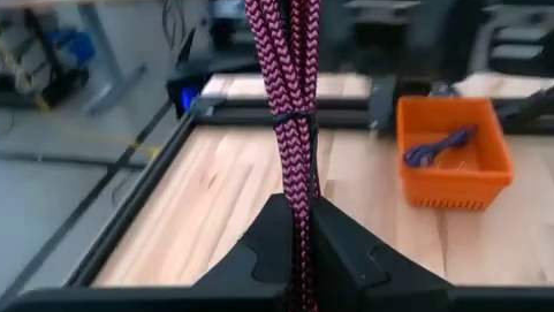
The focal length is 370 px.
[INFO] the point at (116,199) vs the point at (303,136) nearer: the point at (303,136)
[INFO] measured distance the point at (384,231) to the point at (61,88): 11 feet
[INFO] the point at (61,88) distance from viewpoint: 10 feet
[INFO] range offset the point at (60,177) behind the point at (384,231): 6 feet
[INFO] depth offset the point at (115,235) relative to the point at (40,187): -5 feet
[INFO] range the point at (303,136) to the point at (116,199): 7 feet
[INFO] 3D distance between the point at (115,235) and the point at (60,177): 6 feet
